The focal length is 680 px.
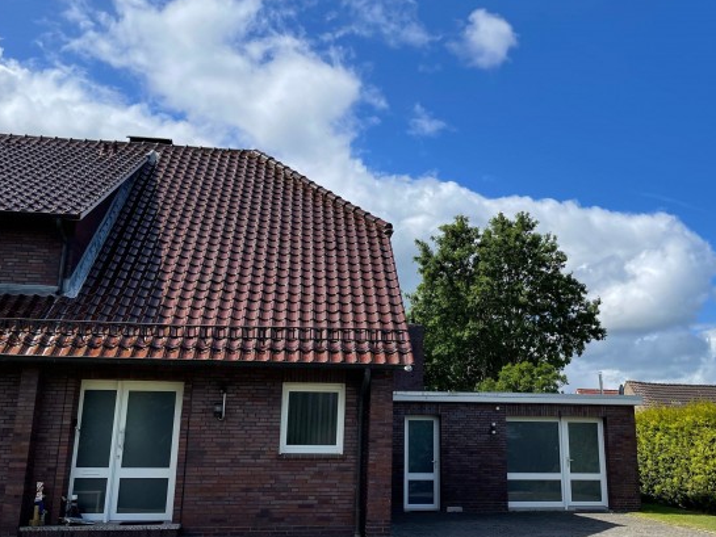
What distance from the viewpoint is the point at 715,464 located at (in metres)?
15.4

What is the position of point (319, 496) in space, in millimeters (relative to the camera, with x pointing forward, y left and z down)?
(10232, 554, 3392)

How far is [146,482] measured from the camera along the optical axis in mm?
10445

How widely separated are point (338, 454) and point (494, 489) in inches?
276

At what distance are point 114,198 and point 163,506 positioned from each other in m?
5.79

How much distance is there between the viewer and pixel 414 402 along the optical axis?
647 inches

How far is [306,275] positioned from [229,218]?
2.40 m

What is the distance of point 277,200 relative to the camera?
46.9 ft

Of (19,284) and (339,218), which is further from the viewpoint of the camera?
(339,218)

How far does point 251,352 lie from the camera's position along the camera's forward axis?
33.2 ft

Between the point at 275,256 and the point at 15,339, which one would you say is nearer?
the point at 15,339

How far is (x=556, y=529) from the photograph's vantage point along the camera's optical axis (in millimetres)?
12018

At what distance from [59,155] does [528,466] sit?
12681mm

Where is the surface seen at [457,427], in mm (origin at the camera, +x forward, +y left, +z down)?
(16325, -2410, 3820)

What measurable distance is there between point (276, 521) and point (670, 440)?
12.1 m

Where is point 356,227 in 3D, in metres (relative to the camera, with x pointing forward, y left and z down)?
(13.53, 0.02, -0.81)

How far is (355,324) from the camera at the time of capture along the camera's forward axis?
10.9m

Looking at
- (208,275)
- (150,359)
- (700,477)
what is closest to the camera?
(150,359)

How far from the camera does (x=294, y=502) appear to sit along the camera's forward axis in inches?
400

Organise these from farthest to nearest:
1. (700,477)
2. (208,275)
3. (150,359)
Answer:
1. (700,477)
2. (208,275)
3. (150,359)

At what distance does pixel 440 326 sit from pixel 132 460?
28.4 metres

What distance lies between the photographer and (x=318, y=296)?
453 inches

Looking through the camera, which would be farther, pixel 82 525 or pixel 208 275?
pixel 208 275
